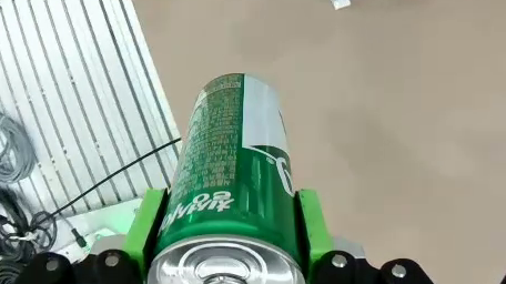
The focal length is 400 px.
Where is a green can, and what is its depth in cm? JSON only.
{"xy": [225, 275], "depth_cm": 10.3}
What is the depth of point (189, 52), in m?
0.421
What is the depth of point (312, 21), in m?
0.398
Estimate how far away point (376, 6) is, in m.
0.386
